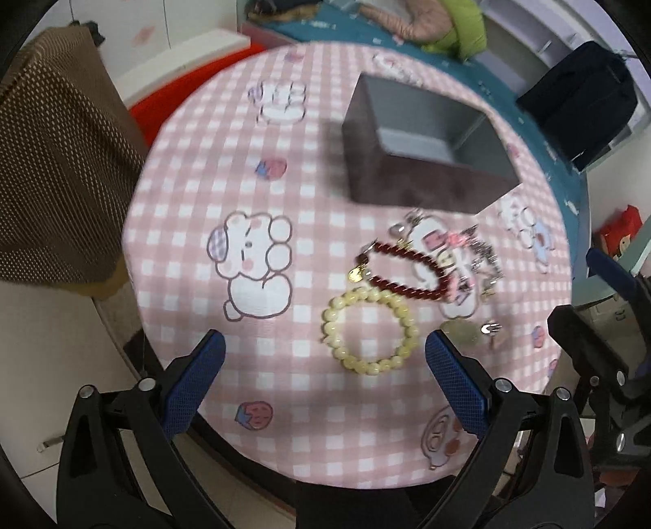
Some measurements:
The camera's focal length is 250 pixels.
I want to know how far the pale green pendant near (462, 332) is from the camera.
About 18.5 cm

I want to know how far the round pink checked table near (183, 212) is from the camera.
About 17.0 cm

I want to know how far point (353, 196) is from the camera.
About 19.4 cm

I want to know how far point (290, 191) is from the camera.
About 19.1 cm

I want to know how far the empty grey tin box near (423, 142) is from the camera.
About 23.4 cm

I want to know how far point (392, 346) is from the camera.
About 17.2 cm

